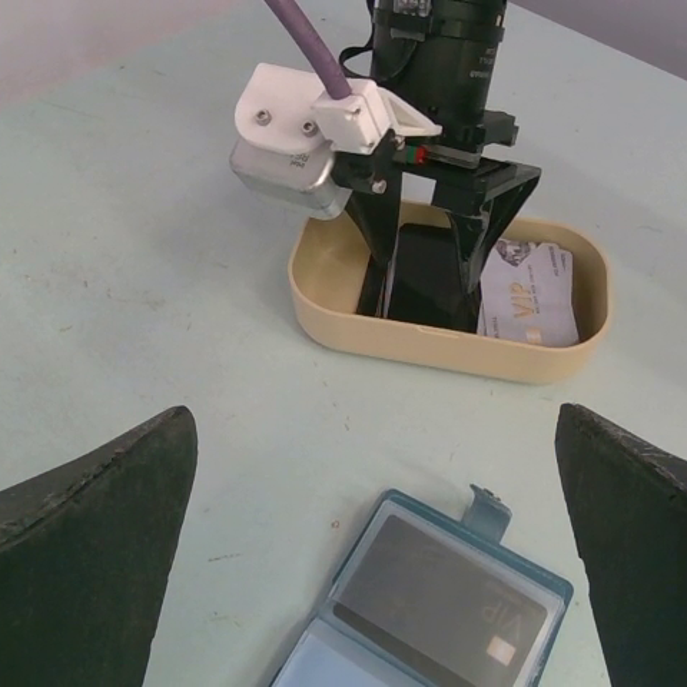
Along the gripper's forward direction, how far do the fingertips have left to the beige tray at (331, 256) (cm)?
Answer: 23.1cm
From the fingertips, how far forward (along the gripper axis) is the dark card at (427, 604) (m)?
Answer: 0.007m
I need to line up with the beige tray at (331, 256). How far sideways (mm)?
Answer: 32mm to the left
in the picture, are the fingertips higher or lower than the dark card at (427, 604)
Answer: higher
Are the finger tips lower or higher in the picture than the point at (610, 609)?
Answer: higher
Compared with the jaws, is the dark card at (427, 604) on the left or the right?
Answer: right
